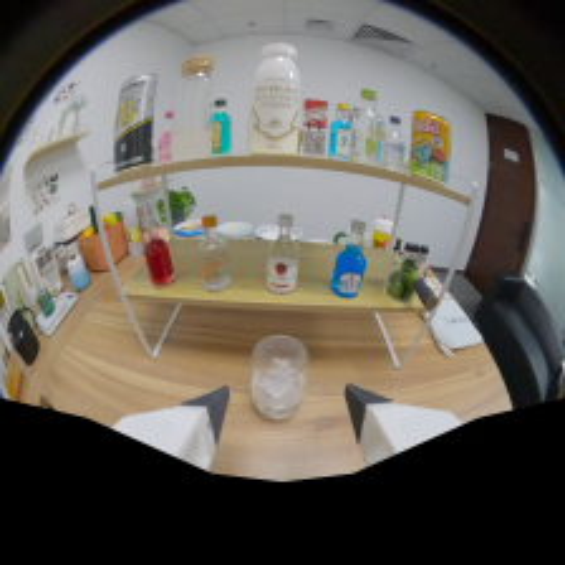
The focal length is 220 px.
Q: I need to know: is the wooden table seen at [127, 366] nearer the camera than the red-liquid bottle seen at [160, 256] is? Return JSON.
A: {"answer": false}
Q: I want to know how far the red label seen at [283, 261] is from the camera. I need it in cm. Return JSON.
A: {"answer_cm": 25.6}
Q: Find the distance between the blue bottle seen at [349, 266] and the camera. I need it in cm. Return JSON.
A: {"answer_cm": 25.8}
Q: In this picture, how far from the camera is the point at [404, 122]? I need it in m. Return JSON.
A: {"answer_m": 1.410}
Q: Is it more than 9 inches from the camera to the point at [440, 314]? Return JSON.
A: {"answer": true}
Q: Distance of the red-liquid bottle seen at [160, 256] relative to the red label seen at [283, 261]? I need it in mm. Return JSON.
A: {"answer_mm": 164}
